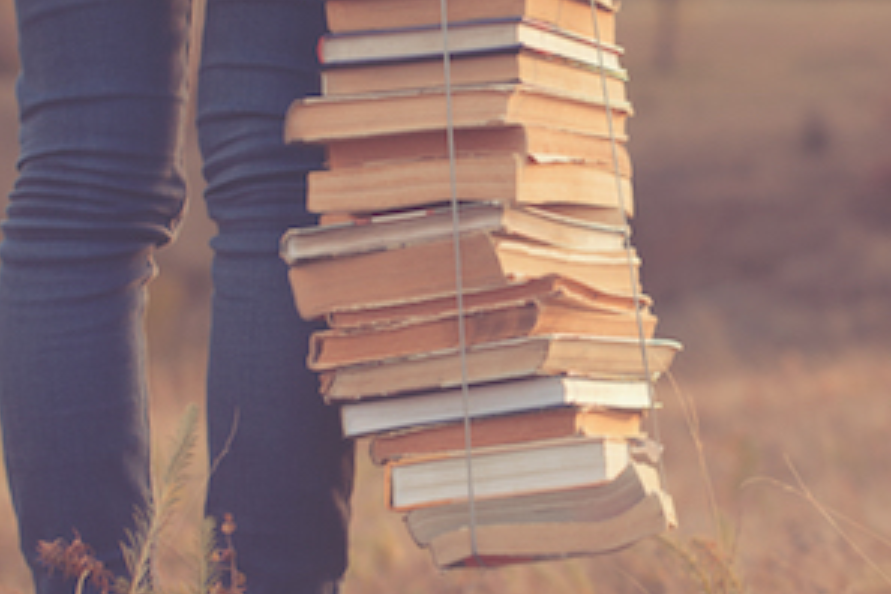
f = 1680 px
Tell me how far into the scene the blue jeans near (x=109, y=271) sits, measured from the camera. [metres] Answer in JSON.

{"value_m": 1.28}

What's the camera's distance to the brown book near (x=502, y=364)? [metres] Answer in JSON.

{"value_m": 1.24}

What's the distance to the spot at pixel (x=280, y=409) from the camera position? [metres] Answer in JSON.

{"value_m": 1.27}

